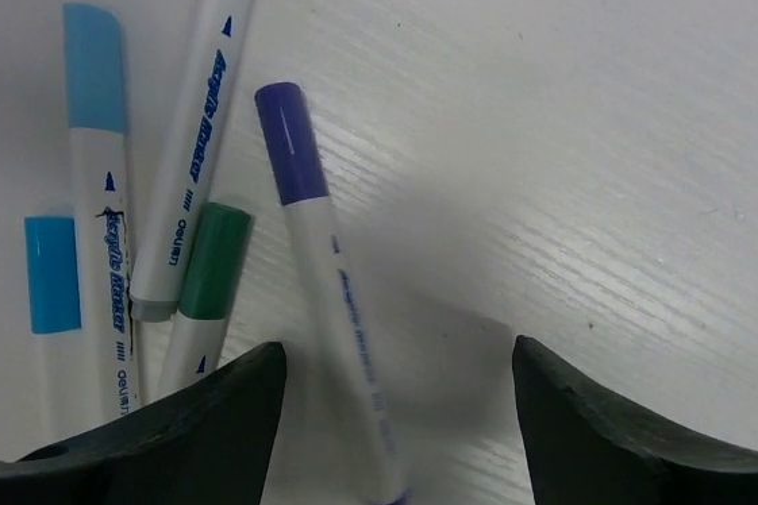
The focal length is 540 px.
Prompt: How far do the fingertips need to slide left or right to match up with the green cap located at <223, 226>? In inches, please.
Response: left by 1.8 inches

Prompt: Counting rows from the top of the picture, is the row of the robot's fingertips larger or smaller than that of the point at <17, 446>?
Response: smaller

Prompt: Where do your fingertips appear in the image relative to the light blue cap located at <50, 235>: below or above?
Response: below

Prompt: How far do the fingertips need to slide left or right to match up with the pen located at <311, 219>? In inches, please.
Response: left by 0.9 inches

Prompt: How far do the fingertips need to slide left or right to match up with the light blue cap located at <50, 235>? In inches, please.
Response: left by 3.5 inches

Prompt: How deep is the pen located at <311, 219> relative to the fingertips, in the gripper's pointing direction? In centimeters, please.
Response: roughly 2.6 centimeters

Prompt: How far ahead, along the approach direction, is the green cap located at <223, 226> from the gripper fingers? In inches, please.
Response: roughly 0.8 inches

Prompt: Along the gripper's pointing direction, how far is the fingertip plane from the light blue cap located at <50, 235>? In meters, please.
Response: roughly 0.015 meters

